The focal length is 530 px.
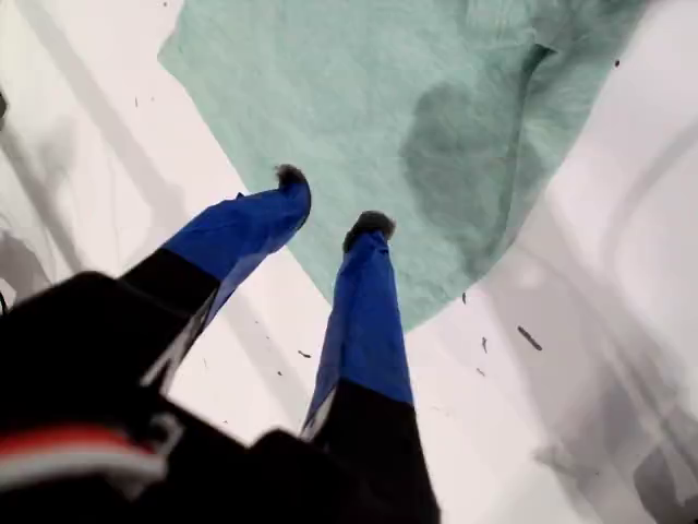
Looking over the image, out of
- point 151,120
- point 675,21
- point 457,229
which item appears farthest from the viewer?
point 151,120

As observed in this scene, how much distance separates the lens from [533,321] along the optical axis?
0.950 ft

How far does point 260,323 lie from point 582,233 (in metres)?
0.234

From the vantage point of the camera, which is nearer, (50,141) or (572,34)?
(572,34)

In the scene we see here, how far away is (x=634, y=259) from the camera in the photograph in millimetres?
257

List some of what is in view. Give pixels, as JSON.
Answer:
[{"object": "shirt", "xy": [382, 87]}]

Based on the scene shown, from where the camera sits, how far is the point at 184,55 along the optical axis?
0.381 m

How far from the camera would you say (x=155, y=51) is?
1.303 feet

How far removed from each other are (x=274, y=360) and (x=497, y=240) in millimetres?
196

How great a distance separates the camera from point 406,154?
0.301 m

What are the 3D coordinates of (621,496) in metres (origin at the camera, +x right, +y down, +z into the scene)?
(0.146, 0.125, 0.287)

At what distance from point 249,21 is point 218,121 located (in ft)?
0.233

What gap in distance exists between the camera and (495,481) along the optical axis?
0.325 metres

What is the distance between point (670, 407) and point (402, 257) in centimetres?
15.5

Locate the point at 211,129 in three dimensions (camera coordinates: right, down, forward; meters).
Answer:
(-0.096, -0.095, 0.384)

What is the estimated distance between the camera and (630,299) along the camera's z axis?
262 mm

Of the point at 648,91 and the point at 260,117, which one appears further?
the point at 260,117

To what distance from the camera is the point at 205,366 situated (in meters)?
0.444
